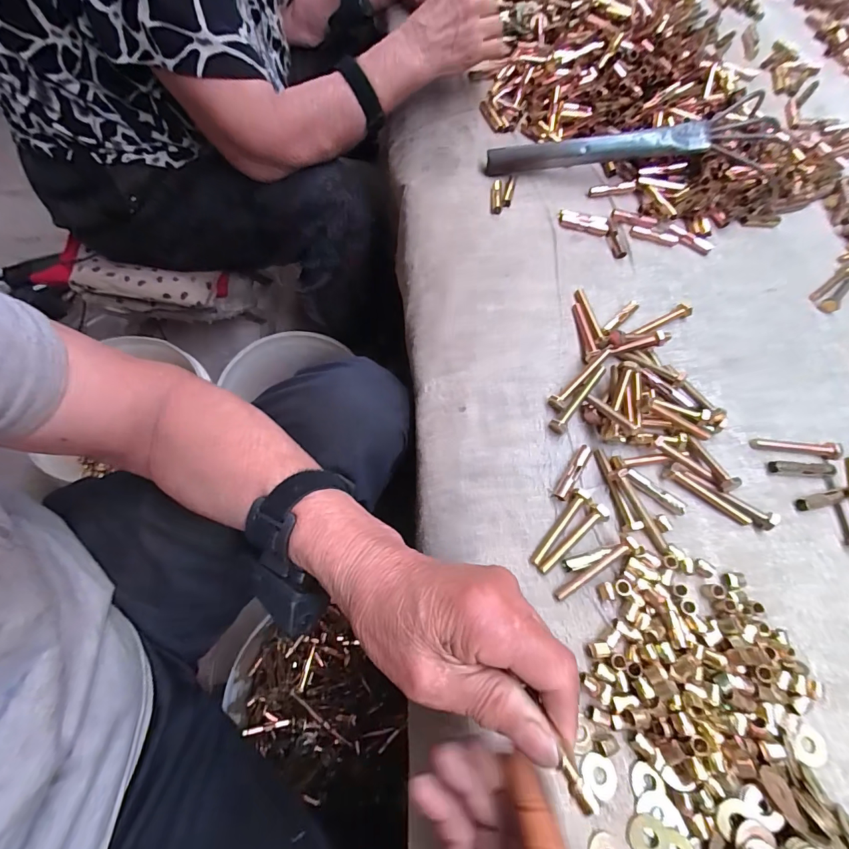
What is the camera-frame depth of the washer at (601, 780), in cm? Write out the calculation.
Edge pixels: (590, 752), (609, 801)
True size across the line of sight ≈ 3.1 cm
Apparent size = √((609 − 590)² + (801 − 752)²) = 53 px
Focal length ≈ 410 px
Distance from the camera = focal length × true size / apparent size = 410 × 3.1 / 53 = 24.0 cm
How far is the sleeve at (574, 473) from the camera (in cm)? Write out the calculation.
Edge pixels: (588, 445), (557, 499)
True size across the line of sight ≈ 4.7 cm
Apparent size = √((588 − 557)² + (499 − 445)²) = 62 px
Distance from the camera = focal length × true size / apparent size = 410 × 4.7 / 62 = 31.1 cm
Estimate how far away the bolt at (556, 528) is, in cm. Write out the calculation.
Edge pixels: (586, 490), (531, 563)
True size across the line of sight ≈ 6.6 cm
Apparent size = √((586 − 531)² + (563 − 490)²) = 91 px
Distance from the camera = focal length × true size / apparent size = 410 × 6.6 / 91 = 29.7 cm
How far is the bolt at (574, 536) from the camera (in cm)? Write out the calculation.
Edge pixels: (538, 568), (606, 507)
True size across the line of sight ≈ 6.5 cm
Apparent size = √((606 − 538)² + (568 − 507)²) = 91 px
Distance from the camera = focal length × true size / apparent size = 410 × 6.5 / 91 = 29.3 cm
